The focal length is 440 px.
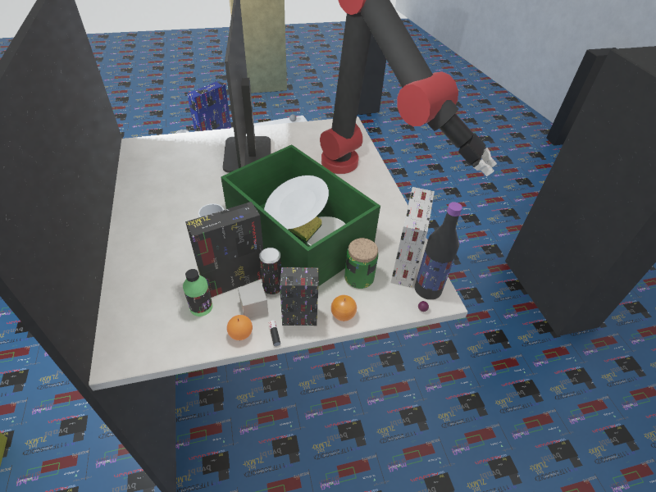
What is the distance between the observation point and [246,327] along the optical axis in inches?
41.01

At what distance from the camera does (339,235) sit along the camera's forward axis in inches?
44.01

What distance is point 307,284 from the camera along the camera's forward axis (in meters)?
0.994

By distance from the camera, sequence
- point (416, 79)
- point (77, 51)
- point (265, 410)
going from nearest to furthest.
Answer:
point (416, 79) < point (77, 51) < point (265, 410)

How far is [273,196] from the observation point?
128.7cm

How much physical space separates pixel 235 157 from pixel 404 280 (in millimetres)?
787

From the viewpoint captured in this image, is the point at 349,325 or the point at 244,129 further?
the point at 244,129

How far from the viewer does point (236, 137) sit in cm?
121.0

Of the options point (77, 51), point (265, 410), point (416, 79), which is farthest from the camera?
point (265, 410)

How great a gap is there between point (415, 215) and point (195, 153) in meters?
0.910

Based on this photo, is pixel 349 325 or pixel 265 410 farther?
pixel 265 410

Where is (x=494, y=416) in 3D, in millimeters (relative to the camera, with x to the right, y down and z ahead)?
(731, 750, 1924)

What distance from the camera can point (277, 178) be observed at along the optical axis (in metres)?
1.398

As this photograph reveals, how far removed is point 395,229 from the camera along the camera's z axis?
1.368m

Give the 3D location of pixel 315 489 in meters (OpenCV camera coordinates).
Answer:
(-0.049, 0.945, 1.693)

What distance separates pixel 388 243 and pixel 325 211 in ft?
0.749

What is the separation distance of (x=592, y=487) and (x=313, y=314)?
150.2 cm

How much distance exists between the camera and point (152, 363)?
3.345ft

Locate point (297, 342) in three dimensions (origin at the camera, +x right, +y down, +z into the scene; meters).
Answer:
(-0.076, 0.237, 1.074)

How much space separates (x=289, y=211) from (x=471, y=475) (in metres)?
1.330

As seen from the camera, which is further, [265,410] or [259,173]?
[265,410]

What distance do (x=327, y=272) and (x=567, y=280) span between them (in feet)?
4.807

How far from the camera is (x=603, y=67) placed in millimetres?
1726
